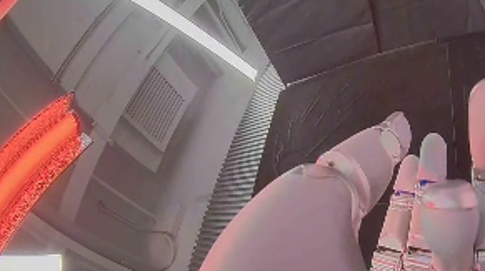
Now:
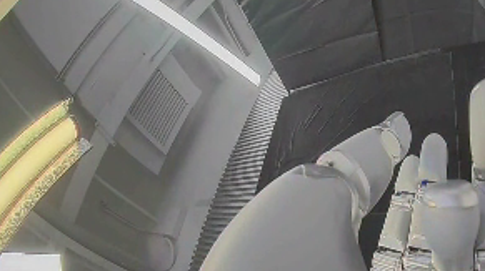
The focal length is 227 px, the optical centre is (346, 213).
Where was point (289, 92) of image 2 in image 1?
[285, 85]
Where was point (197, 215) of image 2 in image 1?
[196, 211]
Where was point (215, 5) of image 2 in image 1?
[210, 1]
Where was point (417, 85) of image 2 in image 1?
[413, 76]
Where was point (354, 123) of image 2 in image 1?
[351, 115]
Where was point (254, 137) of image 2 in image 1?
[251, 131]
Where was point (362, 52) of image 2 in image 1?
[358, 44]
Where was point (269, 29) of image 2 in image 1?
[265, 23]
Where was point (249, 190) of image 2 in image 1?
[247, 184]
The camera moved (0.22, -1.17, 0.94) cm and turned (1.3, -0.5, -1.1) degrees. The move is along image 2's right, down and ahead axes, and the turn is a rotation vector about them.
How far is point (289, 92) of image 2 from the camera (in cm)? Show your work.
In image 1: (285, 85)
Lens distortion: too large to triangulate
Depth ≈ 153.6 cm
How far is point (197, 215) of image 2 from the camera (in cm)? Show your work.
In image 1: (196, 211)
Lens distortion: too large to triangulate
Depth ≈ 140.8 cm
